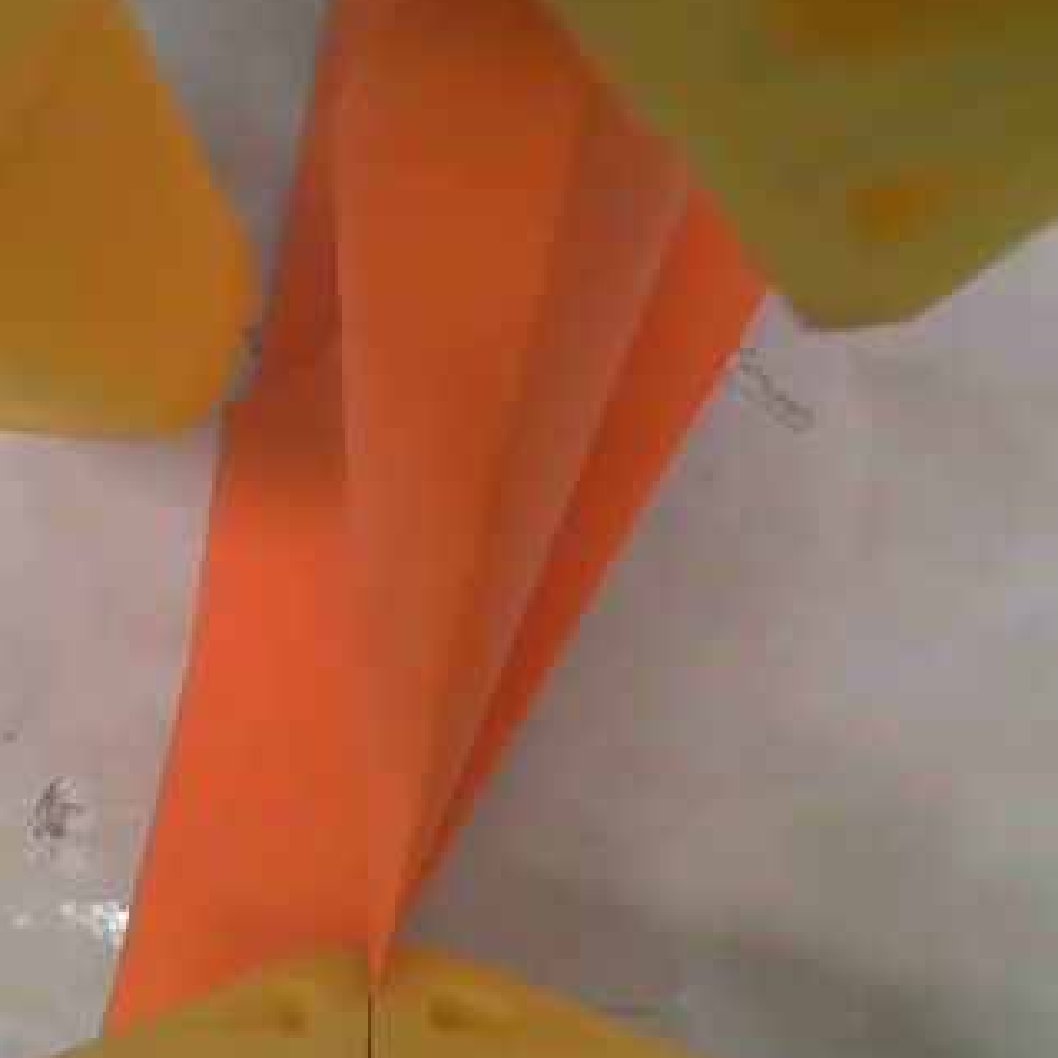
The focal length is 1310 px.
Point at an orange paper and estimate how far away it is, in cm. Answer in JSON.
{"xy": [386, 538], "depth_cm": 11.4}
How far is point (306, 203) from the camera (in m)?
0.138
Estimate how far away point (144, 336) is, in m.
0.067
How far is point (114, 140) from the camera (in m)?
0.065
